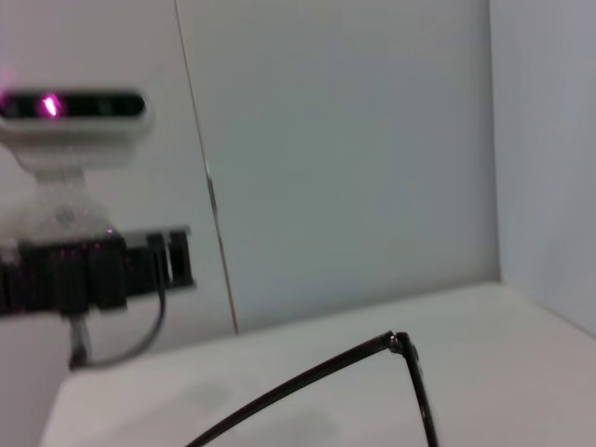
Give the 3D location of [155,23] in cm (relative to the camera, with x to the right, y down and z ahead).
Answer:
(-17.9, -24.1, 68.1)

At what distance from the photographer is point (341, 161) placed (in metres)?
0.775

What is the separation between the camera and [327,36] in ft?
2.386

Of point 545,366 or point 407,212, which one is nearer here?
point 545,366

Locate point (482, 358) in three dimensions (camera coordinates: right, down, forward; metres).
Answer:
(0.193, 0.144, 0.613)

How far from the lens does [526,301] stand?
0.733 metres

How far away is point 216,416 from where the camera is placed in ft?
1.830

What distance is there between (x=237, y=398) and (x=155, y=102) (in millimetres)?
369

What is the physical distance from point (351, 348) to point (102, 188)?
37.0cm

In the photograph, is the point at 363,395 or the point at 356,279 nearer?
the point at 363,395

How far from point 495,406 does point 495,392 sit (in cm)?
2.3

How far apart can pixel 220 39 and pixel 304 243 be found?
292mm

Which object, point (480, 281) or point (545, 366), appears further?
point (480, 281)

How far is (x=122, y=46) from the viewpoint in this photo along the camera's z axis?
0.679 metres

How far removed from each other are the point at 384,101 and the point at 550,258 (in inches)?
11.53

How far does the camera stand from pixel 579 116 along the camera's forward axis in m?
0.621

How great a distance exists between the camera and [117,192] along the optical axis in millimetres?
725

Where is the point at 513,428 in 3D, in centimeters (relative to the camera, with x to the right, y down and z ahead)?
(18.4, 18.0, 50.2)

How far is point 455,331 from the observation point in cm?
67.2

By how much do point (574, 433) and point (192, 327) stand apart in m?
0.497

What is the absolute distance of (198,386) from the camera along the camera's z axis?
0.612 meters
